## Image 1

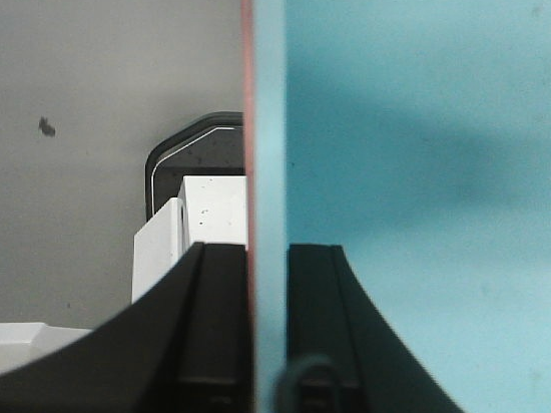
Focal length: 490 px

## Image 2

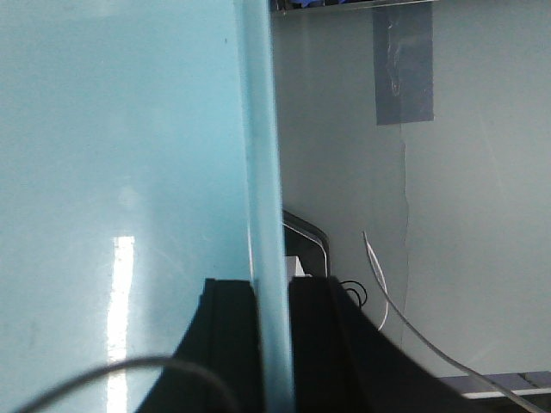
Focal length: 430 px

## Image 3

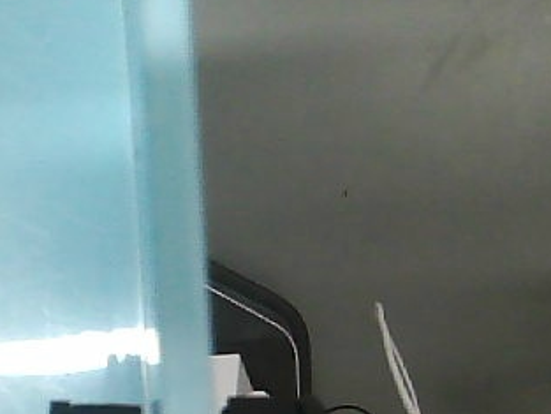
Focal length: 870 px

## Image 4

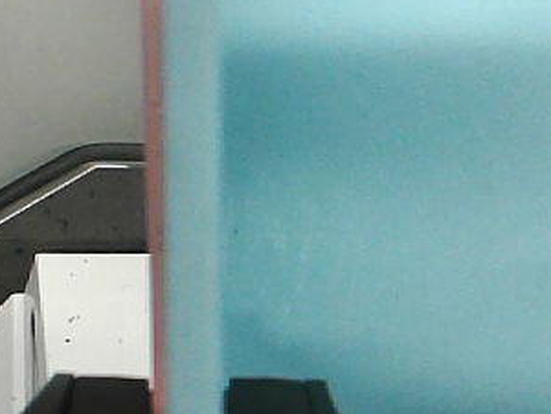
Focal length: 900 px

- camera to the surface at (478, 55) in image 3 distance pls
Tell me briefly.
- Close to 1.039 meters.
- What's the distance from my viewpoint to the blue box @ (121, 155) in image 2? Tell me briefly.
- 0.160 meters or so.
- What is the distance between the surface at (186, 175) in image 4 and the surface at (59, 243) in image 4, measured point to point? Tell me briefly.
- Approximately 0.994 meters.
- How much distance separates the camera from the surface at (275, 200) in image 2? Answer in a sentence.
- That's 0.119 meters.
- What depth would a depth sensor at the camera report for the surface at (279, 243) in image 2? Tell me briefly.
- 0.113 meters, roughly.
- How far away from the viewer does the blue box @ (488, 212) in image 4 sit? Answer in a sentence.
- I'd estimate 0.185 meters.
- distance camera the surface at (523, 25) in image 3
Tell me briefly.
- Maybe 1.042 meters.
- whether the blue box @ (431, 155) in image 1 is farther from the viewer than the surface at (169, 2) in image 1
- No
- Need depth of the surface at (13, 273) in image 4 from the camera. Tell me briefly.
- About 1.010 meters.
